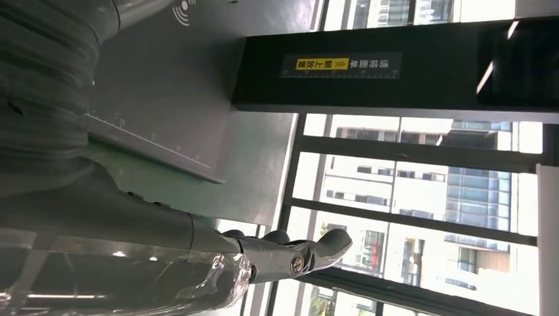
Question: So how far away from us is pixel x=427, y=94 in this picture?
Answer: Close to 17 in.

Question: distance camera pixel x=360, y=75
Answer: Close to 18 in.

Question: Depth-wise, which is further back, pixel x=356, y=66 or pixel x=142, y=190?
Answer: I think pixel x=356, y=66.

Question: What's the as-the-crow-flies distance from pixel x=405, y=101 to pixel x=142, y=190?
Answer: Somewhere around 16 in.

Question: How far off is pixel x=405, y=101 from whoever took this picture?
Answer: Around 17 in.

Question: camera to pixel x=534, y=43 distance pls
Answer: It's about 15 in away.

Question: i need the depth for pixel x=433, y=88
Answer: Its depth is about 17 in.

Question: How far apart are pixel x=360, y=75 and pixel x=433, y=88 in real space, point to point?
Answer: Around 4 in, point to point.

